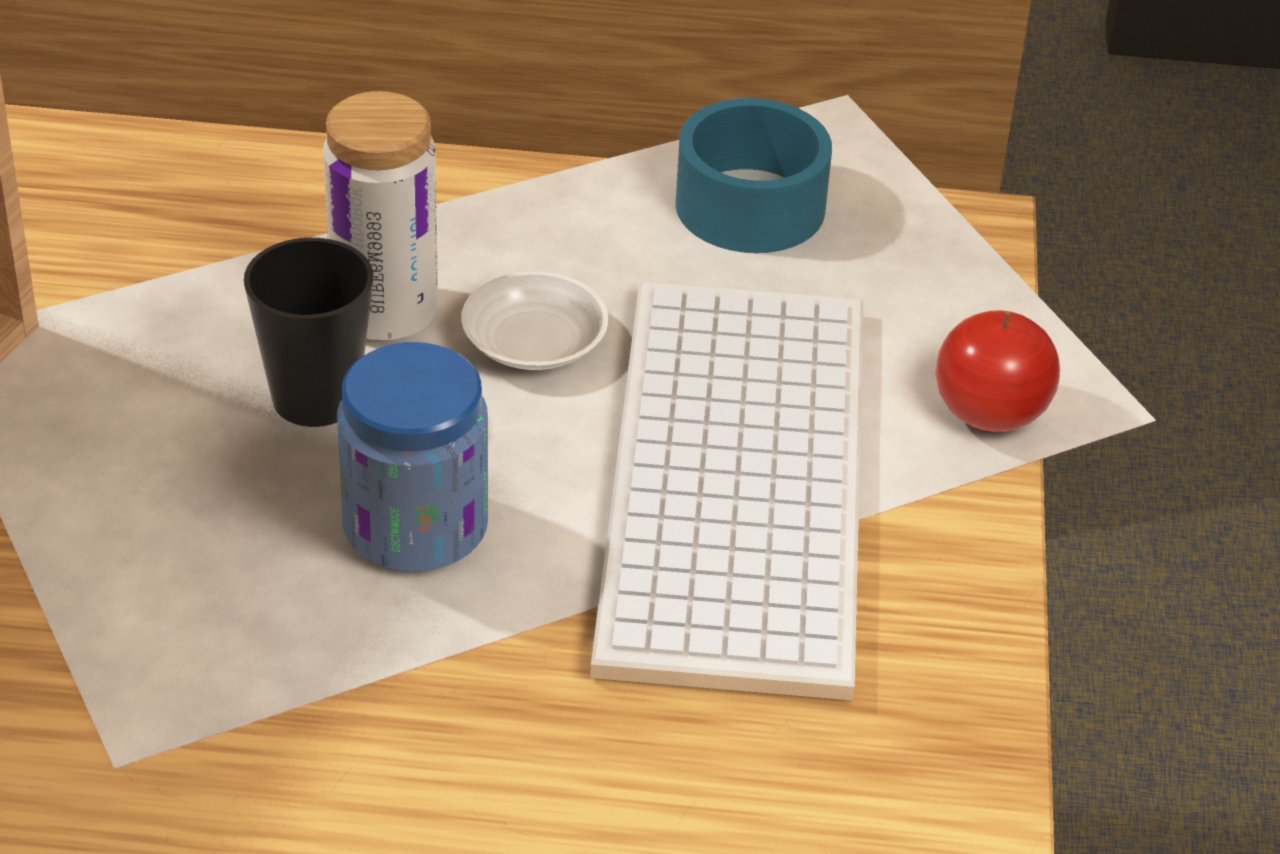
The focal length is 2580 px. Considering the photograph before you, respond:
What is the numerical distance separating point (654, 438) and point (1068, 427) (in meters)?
0.235

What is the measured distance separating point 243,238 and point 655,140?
0.520m

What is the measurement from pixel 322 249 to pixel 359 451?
0.534 feet

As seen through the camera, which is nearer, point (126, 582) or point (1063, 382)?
point (126, 582)

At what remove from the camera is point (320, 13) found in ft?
6.322

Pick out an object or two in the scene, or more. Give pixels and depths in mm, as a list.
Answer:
- bowl (534,319): 1478 mm

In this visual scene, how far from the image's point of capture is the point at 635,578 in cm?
130.9

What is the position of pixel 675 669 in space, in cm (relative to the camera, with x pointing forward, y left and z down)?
(127.0, -1.7, 11.9)

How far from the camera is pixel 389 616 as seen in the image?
130.6cm

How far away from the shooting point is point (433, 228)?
56.33 inches

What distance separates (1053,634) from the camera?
7.153 feet

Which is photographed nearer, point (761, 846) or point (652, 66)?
point (761, 846)

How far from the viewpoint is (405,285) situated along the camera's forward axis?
1434 mm

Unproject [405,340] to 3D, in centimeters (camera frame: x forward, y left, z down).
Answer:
(146.6, 13.3, -4.9)

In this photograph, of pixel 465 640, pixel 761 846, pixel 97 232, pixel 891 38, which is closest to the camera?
pixel 761 846

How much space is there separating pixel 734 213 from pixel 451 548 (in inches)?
12.36

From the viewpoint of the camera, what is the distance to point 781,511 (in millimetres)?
1350

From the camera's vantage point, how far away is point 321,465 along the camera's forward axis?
4.549 ft
